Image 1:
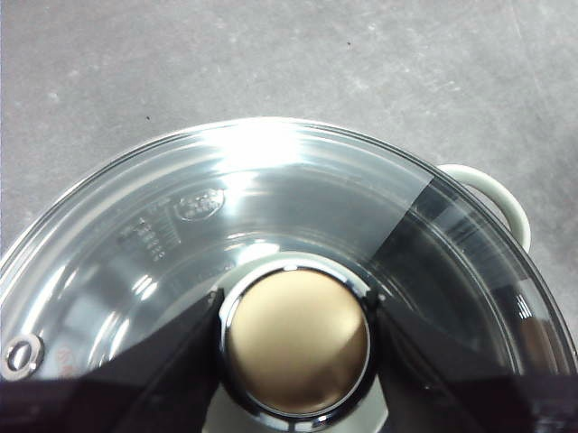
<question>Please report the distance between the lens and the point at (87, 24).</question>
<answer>Approx. 43.1 centimeters.</answer>
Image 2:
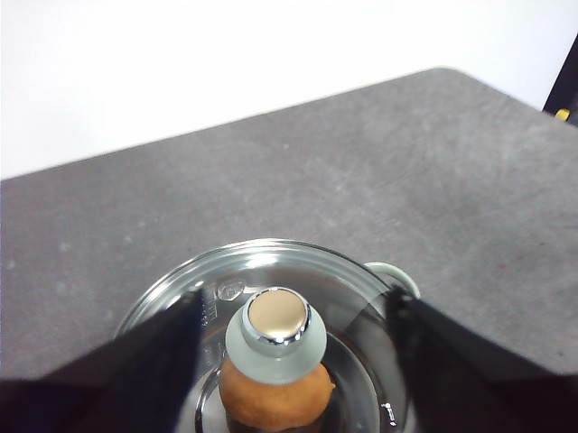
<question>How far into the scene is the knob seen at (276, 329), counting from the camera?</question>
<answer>Approx. 26.7 centimeters.</answer>
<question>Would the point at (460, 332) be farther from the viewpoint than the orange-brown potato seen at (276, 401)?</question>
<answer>No.</answer>
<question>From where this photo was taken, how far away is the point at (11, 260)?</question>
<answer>Approx. 54.4 centimeters.</answer>
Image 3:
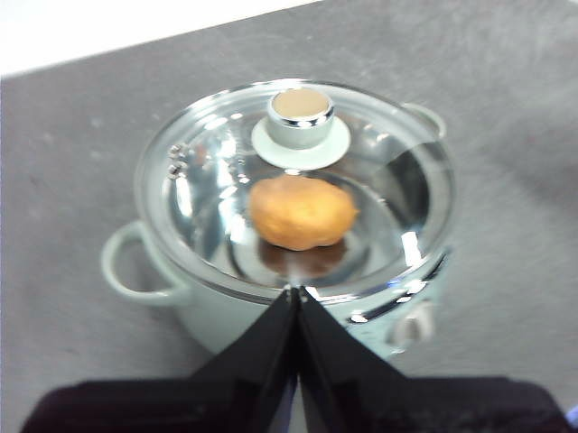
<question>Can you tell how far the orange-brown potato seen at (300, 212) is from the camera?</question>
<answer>Approx. 32.1 centimeters.</answer>
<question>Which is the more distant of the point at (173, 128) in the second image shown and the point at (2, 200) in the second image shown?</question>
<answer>The point at (173, 128) in the second image shown.</answer>
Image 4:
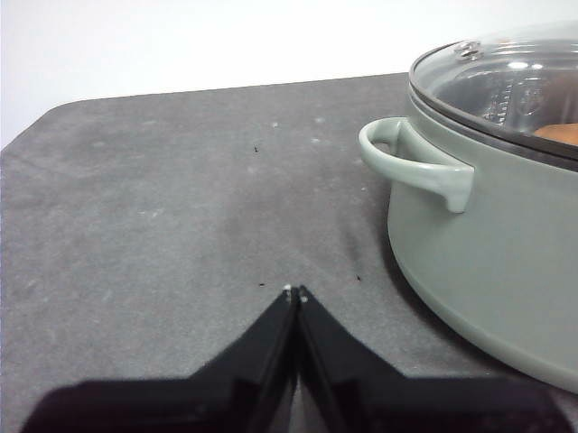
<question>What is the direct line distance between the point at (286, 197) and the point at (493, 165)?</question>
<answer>Approx. 25.4 centimeters.</answer>
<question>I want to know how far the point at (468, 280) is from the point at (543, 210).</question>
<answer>Approx. 5.9 centimeters.</answer>
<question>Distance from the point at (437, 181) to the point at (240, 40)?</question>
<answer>Approx. 61.5 centimeters.</answer>
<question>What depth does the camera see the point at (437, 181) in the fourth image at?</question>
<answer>Approx. 19.1 centimeters.</answer>
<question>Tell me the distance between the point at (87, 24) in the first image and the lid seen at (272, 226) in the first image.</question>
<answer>Approx. 35.5 centimeters.</answer>
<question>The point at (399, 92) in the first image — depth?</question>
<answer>Approx. 42.3 centimeters.</answer>
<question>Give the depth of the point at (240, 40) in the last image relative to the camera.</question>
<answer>Approx. 71.0 centimeters.</answer>
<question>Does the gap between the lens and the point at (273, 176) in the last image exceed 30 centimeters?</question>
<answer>Yes.</answer>
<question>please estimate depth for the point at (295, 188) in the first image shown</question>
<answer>Approx. 22.0 centimeters.</answer>
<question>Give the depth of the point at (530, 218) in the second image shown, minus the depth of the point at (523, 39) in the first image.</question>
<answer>17.3 centimeters.</answer>
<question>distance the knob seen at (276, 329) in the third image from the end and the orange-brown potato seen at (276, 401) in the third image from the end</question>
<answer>Approx. 7.0 centimeters.</answer>
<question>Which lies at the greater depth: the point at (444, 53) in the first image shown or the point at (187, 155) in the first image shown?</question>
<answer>The point at (444, 53) in the first image shown.</answer>
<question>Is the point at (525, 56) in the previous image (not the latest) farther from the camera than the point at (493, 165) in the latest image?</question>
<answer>Yes.</answer>
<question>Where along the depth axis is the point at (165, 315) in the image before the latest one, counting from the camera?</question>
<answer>Approx. 38.7 centimeters.</answer>
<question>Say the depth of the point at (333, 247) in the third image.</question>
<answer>Approx. 39.4 centimeters.</answer>
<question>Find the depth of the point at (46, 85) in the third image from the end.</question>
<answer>Approx. 61.1 centimeters.</answer>
